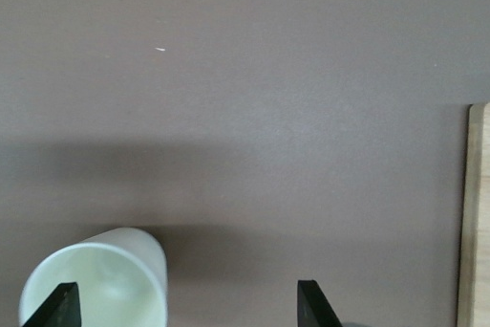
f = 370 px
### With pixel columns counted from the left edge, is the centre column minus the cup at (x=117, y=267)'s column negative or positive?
Positive.

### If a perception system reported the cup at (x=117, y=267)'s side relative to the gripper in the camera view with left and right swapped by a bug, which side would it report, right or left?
Right.

